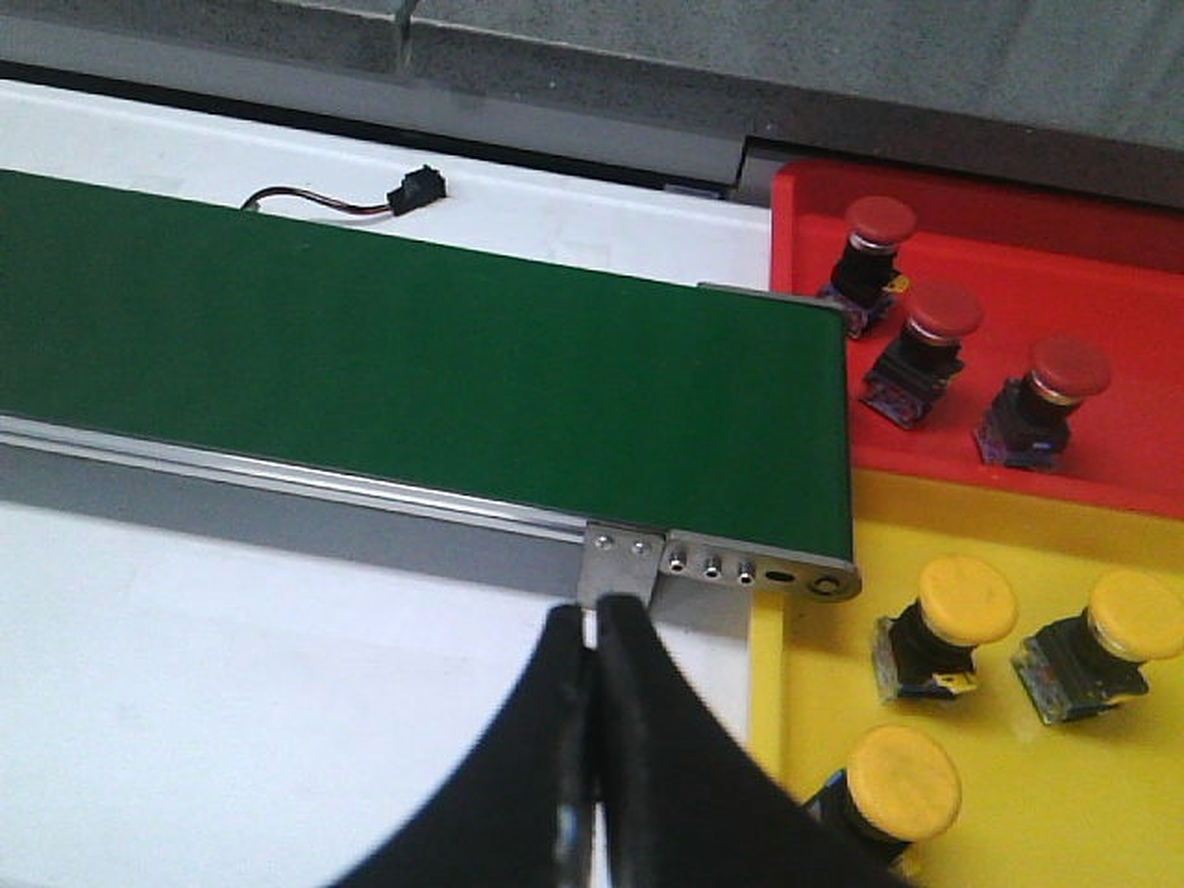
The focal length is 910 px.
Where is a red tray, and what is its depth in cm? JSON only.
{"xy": [1055, 263], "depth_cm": 60.4}
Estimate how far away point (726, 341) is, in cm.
44.1
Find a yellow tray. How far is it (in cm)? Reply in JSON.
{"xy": [1075, 803], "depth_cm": 38.2}
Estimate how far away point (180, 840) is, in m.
0.35
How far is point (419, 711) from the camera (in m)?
0.39
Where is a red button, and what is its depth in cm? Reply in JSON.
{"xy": [881, 221], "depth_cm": 49.6}
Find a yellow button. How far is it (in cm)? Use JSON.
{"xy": [901, 777], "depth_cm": 30.8}
